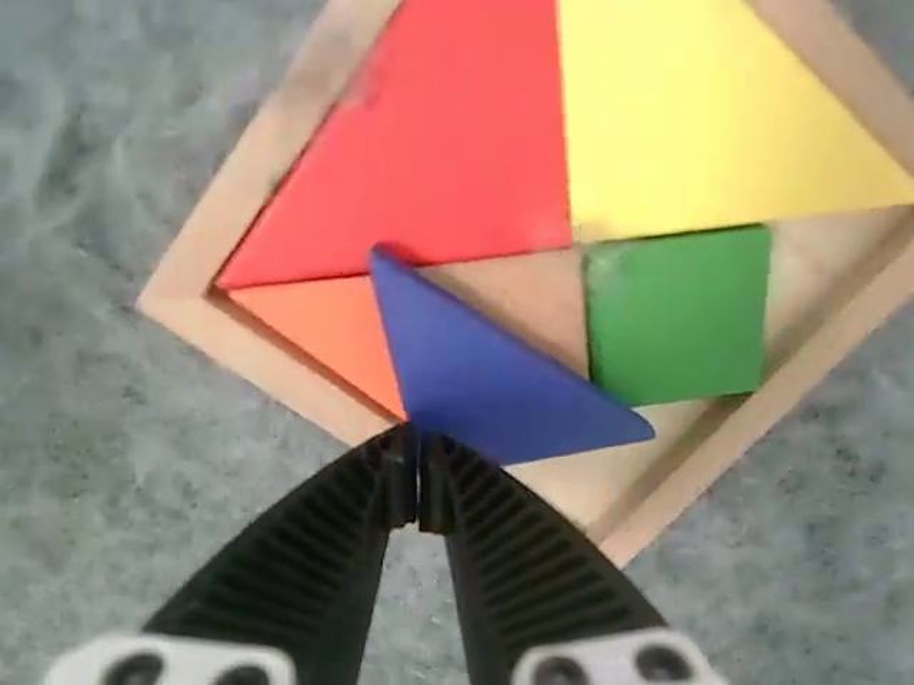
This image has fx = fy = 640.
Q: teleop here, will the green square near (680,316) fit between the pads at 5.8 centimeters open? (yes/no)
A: yes
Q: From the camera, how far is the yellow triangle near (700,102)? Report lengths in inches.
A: 4.7 inches.
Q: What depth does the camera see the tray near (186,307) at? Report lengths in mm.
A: The tray near (186,307) sits about 127 millimeters away.
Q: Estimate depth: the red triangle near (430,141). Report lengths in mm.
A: Approximately 117 millimeters.
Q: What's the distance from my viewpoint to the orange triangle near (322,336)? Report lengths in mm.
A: Its depth is about 130 millimeters.
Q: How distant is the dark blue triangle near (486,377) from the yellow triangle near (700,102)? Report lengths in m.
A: It comes to 0.065 meters.
